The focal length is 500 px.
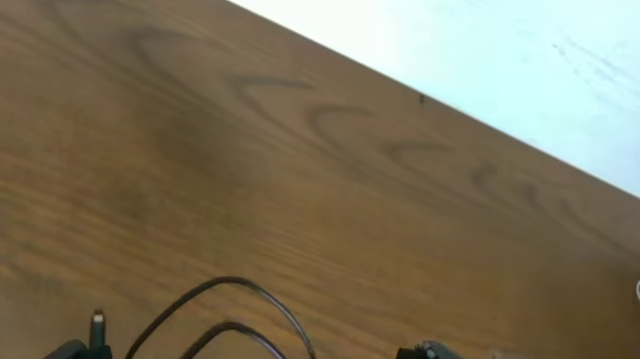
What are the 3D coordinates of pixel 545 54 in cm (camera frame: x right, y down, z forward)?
(24.8, -13.9, 59.3)

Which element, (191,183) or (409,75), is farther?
(409,75)

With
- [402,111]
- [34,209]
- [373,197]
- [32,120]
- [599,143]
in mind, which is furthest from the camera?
[599,143]

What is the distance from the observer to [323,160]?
538 millimetres

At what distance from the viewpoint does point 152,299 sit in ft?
1.282

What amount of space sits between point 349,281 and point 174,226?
0.599ft

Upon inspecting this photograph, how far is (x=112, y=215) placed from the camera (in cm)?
39.8

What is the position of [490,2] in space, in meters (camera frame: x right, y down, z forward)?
(0.170, -0.180, 0.537)

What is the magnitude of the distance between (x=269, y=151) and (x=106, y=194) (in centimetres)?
17.0

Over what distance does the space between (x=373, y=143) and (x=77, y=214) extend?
0.335 m

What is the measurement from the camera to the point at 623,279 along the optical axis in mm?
741

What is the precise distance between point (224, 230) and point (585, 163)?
1.881 ft

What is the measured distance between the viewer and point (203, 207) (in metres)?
0.444

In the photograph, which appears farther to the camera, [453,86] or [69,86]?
[453,86]

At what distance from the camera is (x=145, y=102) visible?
1.481 feet

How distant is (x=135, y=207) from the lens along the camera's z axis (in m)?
0.411

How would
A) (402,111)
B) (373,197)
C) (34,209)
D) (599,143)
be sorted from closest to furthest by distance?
(34,209) → (373,197) → (402,111) → (599,143)

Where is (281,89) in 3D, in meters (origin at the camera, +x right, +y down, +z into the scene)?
(-0.043, -0.097, 0.544)

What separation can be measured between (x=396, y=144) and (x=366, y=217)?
111 mm

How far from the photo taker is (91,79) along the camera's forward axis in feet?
1.416

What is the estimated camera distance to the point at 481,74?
2.060 feet

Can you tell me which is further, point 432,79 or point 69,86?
point 432,79

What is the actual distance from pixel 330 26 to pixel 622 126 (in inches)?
16.01
